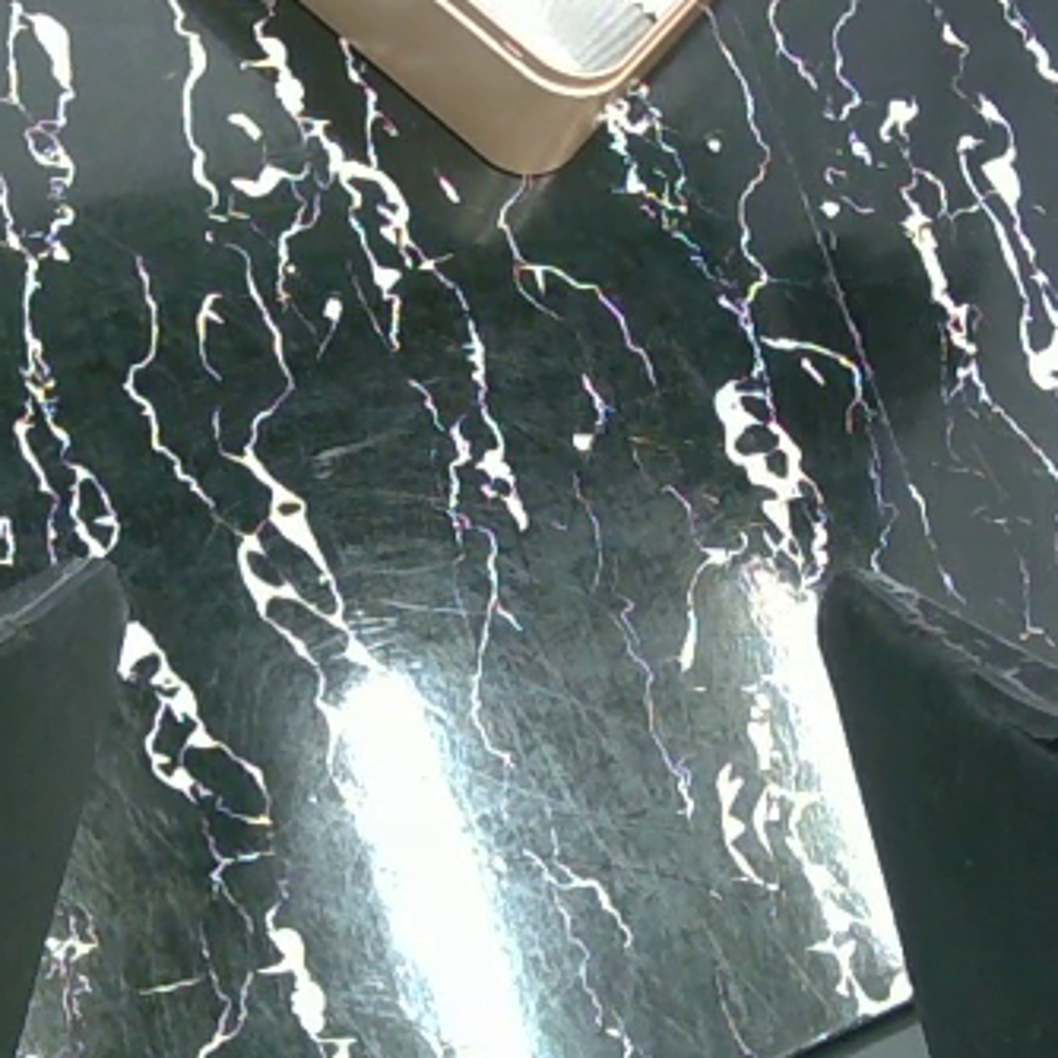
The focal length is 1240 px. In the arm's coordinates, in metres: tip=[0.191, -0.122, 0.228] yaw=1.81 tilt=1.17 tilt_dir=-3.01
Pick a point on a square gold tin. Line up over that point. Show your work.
Square gold tin: at (394, 7)
Where the gripper would land: (285, 726)
Offset right in the picture: about 0.017 m
Offset up in the picture: about 0.216 m
Picture right, in the arm's axes = (cos(yaw), sin(yaw)) = (cos(1.81), sin(1.81)) = (-0.237, 0.972)
Picture up, in the arm's axes = (-sin(yaw), cos(yaw)) = (-0.972, -0.237)
Move = offset right * picture right + offset up * picture up = 0.017 * (-0.237, 0.972) + 0.216 * (-0.972, -0.237) = (-0.214, -0.035) m
Target = tip + move = (0.191, -0.122) + (-0.214, -0.035) = (-0.023, -0.157) m
Distance to move = sqrt((-0.214)^2 + (-0.035)^2) = 0.217 m
Lined up to begin with (within 0.02 m)? 0.217 >= 0.02, so no
